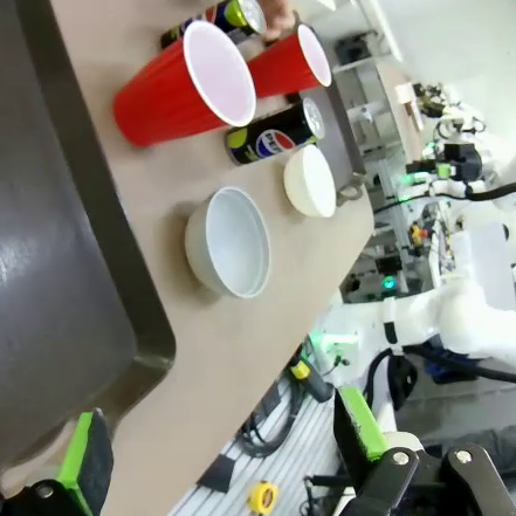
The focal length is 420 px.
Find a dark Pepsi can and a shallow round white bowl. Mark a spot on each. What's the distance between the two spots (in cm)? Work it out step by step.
Dark Pepsi can: at (273, 137), depth ~ 48.1 cm
Shallow round white bowl: at (231, 242), depth ~ 45.8 cm
Difference across the image ~ 13.3 cm
Depth difference = 48.1 - 45.8 = 2.3 cm
Straight-line distance = sqrt(difference across the image**2 + depth difference**2) = sqrt(13.3**2 + 2.3**2) = 13.5 cm
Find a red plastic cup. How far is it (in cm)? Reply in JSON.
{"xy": [169, 91], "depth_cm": 32.2}
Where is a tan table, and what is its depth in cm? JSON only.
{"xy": [220, 345], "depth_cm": 43.6}
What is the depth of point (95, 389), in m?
0.305
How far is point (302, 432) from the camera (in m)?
0.828
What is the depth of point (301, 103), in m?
0.455
